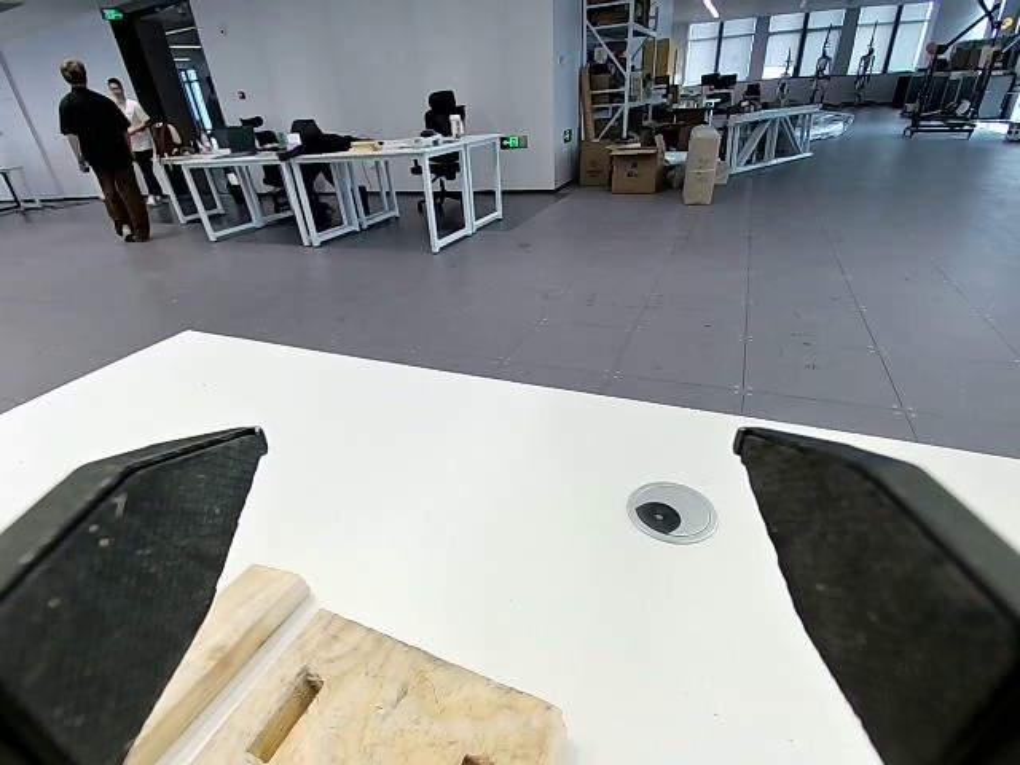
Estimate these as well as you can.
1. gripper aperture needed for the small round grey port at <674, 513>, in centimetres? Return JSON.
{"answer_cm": 5.6}
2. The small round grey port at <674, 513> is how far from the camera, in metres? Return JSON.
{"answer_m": 0.326}
